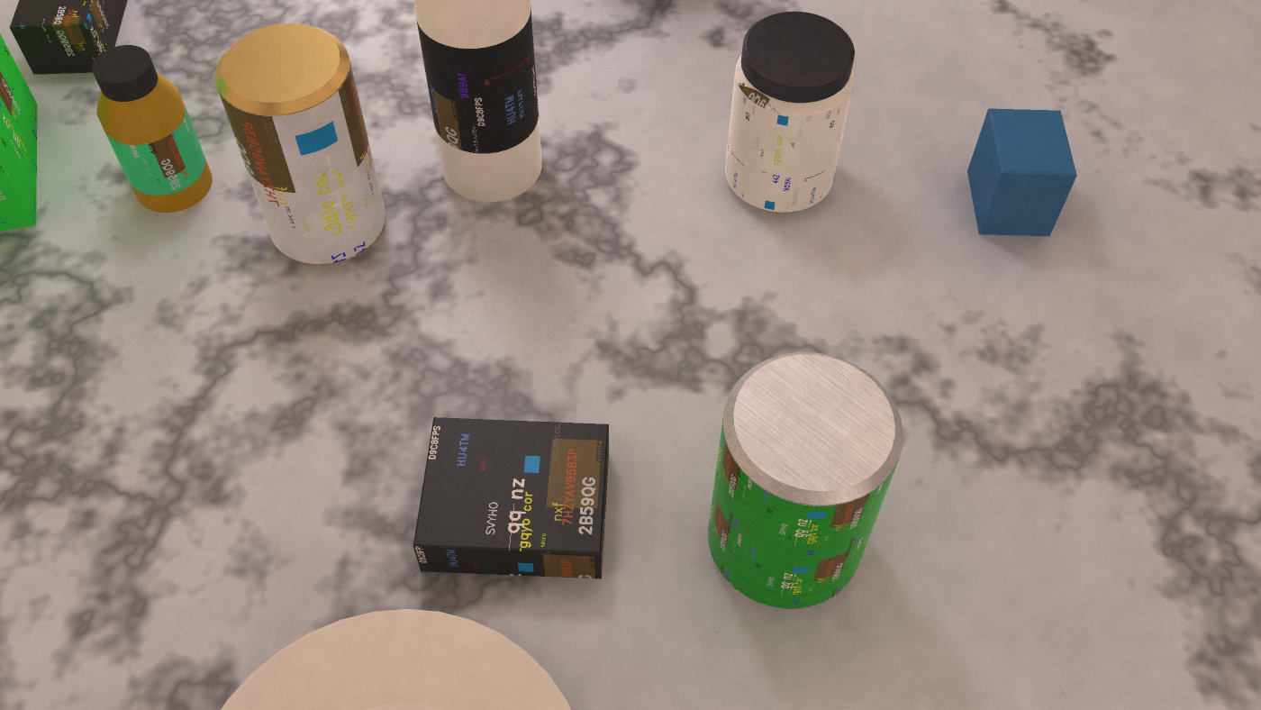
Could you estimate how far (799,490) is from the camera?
1.556 ft

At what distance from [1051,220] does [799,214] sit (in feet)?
0.466

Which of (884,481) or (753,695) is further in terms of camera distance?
(753,695)

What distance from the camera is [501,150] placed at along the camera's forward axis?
67.6cm

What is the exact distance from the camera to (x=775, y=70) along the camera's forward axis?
0.626 m

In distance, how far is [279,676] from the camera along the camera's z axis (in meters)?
0.523

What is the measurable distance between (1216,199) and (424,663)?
20.74 inches

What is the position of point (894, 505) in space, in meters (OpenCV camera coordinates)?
(0.131, 0.075, 0.594)

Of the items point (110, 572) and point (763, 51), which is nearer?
point (110, 572)

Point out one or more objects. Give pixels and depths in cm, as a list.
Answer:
- can (801,477): 47.7 cm
- block (1020,172): 65.3 cm

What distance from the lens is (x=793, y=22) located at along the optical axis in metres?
0.648

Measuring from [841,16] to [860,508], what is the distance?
43.3cm

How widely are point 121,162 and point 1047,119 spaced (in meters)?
0.521

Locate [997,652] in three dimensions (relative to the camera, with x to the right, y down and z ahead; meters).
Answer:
(0.168, 0.136, 0.551)

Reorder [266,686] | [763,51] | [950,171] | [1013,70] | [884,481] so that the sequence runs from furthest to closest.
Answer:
[1013,70] → [950,171] → [763,51] → [266,686] → [884,481]

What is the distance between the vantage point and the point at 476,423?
1.923 ft

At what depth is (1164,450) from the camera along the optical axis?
614 millimetres

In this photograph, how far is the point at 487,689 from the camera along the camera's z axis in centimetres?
52.7
